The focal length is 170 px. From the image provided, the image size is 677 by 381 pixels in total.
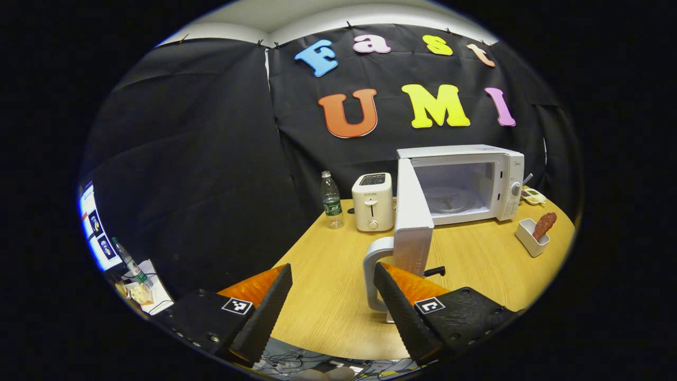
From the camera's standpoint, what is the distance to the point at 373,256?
0.480 feet

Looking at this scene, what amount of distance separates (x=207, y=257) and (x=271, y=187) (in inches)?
22.12

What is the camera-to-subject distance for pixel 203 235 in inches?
23.72

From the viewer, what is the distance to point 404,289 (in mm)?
94

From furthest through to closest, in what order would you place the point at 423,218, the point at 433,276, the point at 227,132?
the point at 227,132 → the point at 433,276 → the point at 423,218

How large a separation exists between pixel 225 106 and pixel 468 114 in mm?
1330

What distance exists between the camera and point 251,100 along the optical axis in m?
0.709

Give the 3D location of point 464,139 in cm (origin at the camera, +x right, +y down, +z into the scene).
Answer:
(73.2, -34.6, 71.3)

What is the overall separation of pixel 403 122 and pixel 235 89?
94.5 cm

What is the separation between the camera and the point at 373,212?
51.7 centimetres

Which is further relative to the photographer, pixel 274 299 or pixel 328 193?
pixel 328 193

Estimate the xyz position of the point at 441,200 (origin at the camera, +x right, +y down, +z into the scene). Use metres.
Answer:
(0.387, 0.033, 0.536)

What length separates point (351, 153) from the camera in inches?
35.08

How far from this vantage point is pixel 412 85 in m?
0.700

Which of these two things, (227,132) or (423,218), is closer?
(423,218)

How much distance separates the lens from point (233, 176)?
70.8 cm

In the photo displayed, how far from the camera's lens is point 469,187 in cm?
53.5

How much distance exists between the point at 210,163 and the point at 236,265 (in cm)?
60.5

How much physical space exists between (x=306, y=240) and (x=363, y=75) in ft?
3.292

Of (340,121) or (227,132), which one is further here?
(340,121)

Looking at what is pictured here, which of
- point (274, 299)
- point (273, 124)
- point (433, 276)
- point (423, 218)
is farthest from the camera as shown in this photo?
point (273, 124)

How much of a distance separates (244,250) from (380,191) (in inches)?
29.86

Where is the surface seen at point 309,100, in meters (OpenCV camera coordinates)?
(-0.156, -0.603, 0.834)
